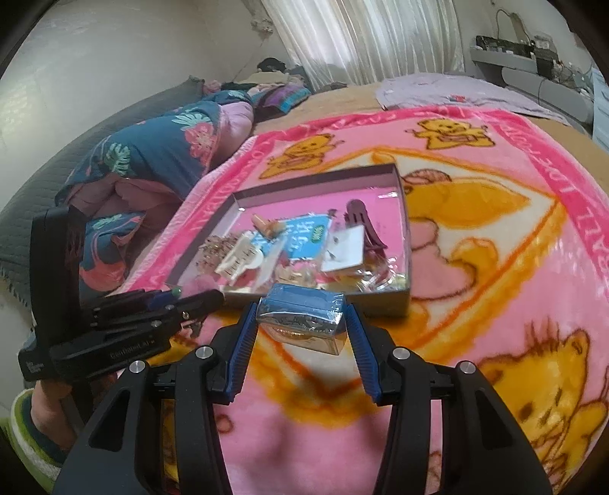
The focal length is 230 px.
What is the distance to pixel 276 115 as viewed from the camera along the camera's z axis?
1169 mm

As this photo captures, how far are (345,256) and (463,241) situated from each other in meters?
0.140

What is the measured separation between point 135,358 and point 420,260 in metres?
0.259

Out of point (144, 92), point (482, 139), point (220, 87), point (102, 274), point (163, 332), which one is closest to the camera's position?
point (163, 332)

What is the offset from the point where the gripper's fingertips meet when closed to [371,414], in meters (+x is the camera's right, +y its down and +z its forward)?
(0.050, 0.084, 0.005)

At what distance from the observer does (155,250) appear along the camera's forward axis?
0.468m

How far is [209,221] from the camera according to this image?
37.9 cm

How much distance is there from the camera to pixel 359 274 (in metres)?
0.212

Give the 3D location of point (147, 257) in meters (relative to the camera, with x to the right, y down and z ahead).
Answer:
(-0.361, 0.016, 0.459)

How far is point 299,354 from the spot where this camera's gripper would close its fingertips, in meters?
0.086

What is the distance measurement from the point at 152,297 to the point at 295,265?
0.537ft

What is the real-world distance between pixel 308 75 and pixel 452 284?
9.142 feet

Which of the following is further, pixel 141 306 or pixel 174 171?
pixel 174 171

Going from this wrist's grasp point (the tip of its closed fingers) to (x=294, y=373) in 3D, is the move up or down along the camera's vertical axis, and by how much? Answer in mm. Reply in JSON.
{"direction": "down", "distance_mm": 69}

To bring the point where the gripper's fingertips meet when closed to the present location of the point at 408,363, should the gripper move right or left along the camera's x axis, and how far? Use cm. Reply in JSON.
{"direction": "right", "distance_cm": 3.4}

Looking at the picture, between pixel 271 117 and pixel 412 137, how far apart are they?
1.004 m

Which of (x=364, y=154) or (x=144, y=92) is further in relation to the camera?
(x=144, y=92)

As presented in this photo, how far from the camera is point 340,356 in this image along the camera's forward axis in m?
0.180

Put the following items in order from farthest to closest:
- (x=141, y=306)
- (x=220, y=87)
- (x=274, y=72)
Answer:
(x=274, y=72), (x=220, y=87), (x=141, y=306)

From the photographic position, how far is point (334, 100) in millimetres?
1052

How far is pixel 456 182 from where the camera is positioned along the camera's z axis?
28.6 centimetres

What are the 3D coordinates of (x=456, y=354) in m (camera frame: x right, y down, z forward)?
(0.123, 0.083, 0.141)

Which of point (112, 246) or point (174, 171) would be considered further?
point (174, 171)

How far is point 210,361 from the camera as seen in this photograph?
69 mm

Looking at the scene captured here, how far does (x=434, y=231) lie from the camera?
0.243m

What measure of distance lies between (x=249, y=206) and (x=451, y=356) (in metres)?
0.404

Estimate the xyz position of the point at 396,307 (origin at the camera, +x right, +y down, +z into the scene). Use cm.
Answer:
(7.9, 4.8, 17.9)
